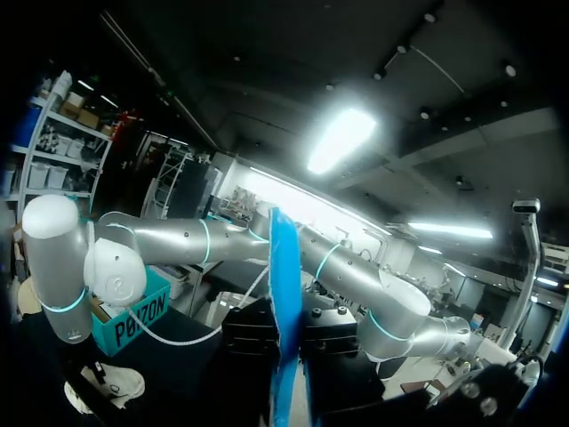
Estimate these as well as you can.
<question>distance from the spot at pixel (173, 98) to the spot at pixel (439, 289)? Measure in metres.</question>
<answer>Somewhere around 6.57 m.</answer>
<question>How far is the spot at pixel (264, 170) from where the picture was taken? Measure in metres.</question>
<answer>About 5.30 m from the camera.</answer>
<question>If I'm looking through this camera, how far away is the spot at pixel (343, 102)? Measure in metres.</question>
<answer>Looks like 2.02 m.</answer>
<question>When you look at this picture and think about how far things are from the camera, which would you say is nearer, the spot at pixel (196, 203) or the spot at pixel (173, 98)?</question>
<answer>The closer one is the spot at pixel (196, 203).</answer>
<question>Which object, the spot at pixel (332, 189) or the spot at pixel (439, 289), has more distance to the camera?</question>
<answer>The spot at pixel (332, 189), by depth.</answer>
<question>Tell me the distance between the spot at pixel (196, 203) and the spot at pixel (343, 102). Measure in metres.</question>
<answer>2.11 m or so.</answer>
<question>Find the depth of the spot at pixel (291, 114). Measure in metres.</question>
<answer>Somewhere near 2.94 m.</answer>
